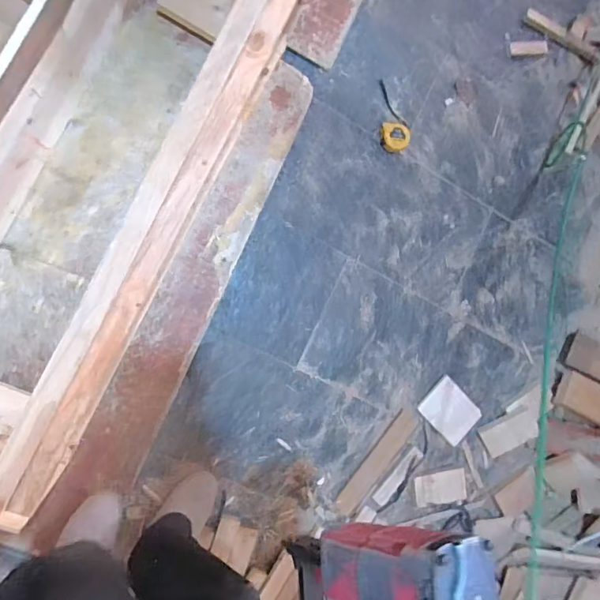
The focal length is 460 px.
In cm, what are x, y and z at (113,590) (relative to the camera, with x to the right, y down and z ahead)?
(-18.9, 29.3, 46.1)

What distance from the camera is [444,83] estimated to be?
1149mm

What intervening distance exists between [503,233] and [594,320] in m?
0.38

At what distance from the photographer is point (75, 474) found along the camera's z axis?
952 millimetres

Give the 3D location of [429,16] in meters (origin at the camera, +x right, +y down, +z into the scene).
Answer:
(0.324, -0.707, 1.139)

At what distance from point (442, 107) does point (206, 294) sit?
75.0 cm

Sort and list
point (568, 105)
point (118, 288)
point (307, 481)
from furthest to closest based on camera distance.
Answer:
point (568, 105) → point (307, 481) → point (118, 288)

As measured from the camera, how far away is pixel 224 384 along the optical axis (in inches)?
40.81

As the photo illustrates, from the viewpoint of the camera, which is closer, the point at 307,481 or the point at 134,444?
the point at 134,444

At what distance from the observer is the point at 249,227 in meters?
1.04

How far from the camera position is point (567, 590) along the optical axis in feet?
3.77

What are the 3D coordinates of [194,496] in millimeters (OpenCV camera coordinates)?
(-236, 441, 1022)

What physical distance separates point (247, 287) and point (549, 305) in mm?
826

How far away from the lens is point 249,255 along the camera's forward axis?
104.8cm

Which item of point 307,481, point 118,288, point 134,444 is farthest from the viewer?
point 307,481

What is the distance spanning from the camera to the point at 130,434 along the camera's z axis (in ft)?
3.24

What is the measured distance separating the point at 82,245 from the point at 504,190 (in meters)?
1.03

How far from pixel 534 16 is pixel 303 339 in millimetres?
1008

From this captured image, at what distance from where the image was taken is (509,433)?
1.20 m

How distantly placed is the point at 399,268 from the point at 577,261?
0.54 m

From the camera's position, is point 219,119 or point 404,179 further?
point 404,179

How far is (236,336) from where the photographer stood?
41.08 inches

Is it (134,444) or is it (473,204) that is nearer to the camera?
(134,444)
